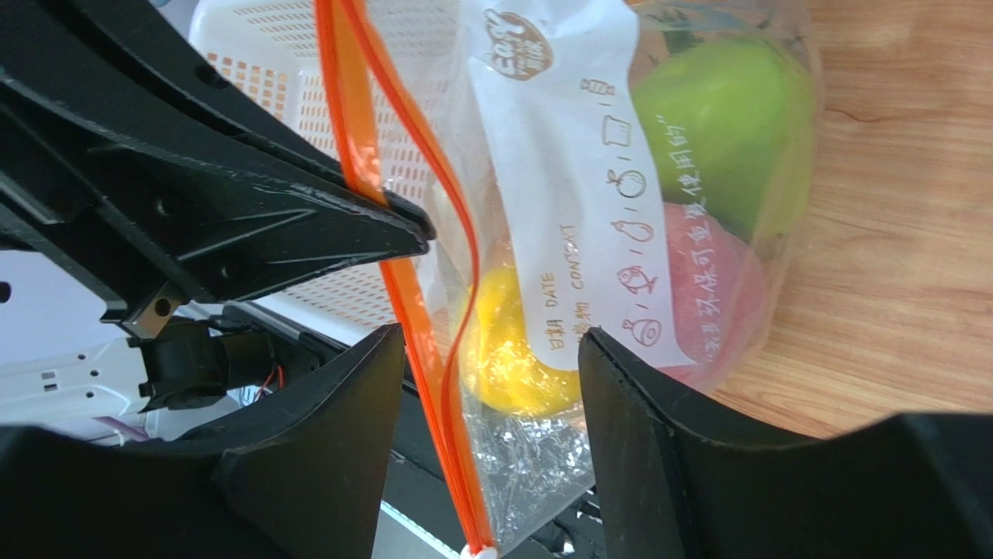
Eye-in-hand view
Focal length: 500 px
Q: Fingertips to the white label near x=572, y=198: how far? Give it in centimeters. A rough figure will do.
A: Approximately 5 cm.
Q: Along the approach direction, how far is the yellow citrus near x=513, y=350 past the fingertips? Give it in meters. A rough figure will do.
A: 0.02 m ahead.
